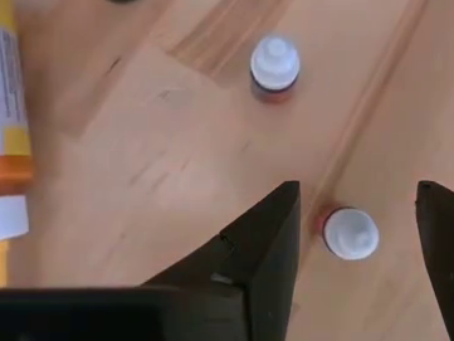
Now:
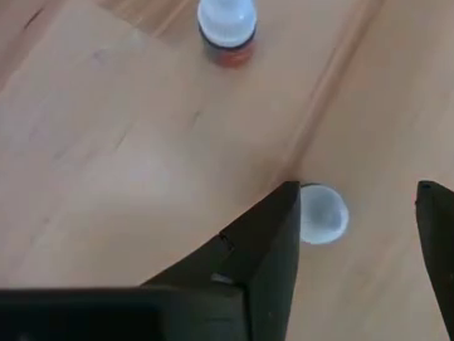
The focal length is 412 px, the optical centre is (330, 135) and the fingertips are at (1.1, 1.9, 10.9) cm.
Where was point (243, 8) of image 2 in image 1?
[290, 61]
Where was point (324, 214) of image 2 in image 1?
[358, 234]
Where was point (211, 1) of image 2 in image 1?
[264, 57]
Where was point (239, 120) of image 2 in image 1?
[282, 149]
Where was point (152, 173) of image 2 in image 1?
[209, 193]
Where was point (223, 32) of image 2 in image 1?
[271, 79]
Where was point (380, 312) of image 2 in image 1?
[406, 324]
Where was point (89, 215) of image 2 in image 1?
[159, 229]
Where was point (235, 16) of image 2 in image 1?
[283, 68]
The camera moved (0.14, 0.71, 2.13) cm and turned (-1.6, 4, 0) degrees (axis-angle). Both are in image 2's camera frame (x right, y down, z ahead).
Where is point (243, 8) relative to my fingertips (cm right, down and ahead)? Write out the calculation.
In image 1: (290, 61)
Lens distortion: small
With the camera's turn undone = (290, 61) rotated by (1.6, -4, 0) degrees = (260, 48)
Parallax in y = 48 - 8 = 40 px
Pixels from centre = 48 - 135 = -87 px
Depth = (focal length · move down - pixels from centre · move ahead) / parallax = (412 · 0.71 - (-87) · 2.13) / 40 = (292.52 - (-185.31)) / 40 = 477.83 / 40 = 11.9 cm
Right of the camera = (x - centre x) · depth / focal length = (243 - 330) · 11.9 / 412 = -2.5 cm
Down from the camera = (y - centre y) · depth / focal length = (8 - 135) · 11.9 / 412 = -3.7 cm
From the fingertips = (right, down, depth) - fingertips = (-2.5, -3.7, 11.9) - (1.1, 1.9, 10.9) = (-3.6, -5.6, 1.0) cm
Between the fingers? no
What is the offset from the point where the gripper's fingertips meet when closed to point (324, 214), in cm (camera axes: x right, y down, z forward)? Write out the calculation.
In image 1: (358, 234)
Lens distortion: small
With the camera's turn undone = (358, 234) rotated by (1.6, -4, 0) degrees = (329, 222)
Parallax in y = 222 - 214 = 8 px, too small to triangulate
Estimated depth ≈ 15.1 cm
Right of the camera = (x - centre x) · depth / focal length = (324 - 330) · 15.1 / 412 = -0.2 cm
Down from the camera = (y - centre y) · depth / focal length = (214 - 135) · 15.1 / 412 = 2.9 cm
From the fingertips = (right, down, depth) - fingertips = (-0.2, 2.9, 15.1) - (1.1, 1.9, 10.9) = (-1.3, 1.0, 4.2) cm
Between the fingers? no
